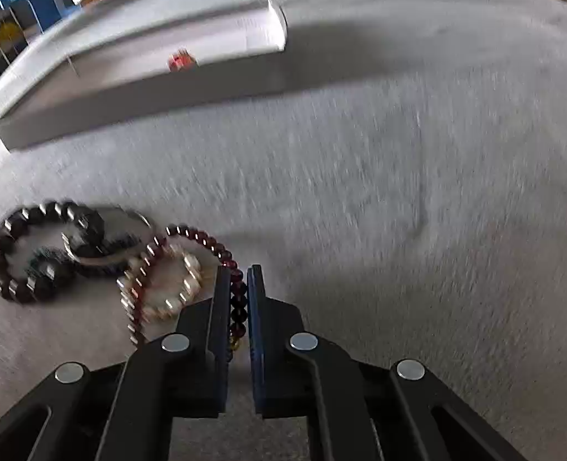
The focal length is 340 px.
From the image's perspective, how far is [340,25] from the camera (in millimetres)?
347

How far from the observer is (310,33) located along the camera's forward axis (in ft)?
1.104

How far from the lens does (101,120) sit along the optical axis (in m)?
0.244

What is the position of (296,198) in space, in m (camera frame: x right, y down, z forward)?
(0.006, -0.016, 0.168)

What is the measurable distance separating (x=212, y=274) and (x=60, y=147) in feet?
0.684

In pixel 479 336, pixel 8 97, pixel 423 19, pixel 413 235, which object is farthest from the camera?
pixel 8 97

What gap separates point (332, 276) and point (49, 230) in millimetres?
170

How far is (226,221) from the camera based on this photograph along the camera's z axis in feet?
0.538

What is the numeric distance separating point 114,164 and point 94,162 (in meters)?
0.023

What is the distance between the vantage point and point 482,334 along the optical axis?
0.106 metres

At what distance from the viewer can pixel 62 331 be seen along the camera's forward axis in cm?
12.7

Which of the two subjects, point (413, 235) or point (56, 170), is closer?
point (413, 235)

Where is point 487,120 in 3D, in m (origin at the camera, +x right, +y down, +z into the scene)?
(0.141, -0.068, 0.191)

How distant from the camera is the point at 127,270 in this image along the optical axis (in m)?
0.146

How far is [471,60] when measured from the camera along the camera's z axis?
0.253m

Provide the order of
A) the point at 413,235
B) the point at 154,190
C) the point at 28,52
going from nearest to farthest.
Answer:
the point at 413,235 < the point at 154,190 < the point at 28,52

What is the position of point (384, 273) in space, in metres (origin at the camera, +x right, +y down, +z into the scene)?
(0.041, 0.018, 0.132)

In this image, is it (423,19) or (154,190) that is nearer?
(154,190)

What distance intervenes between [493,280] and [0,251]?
264mm

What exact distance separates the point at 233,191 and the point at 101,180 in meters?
0.098

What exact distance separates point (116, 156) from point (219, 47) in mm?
193

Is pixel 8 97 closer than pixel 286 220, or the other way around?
pixel 286 220

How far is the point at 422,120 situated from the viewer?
19.9 centimetres
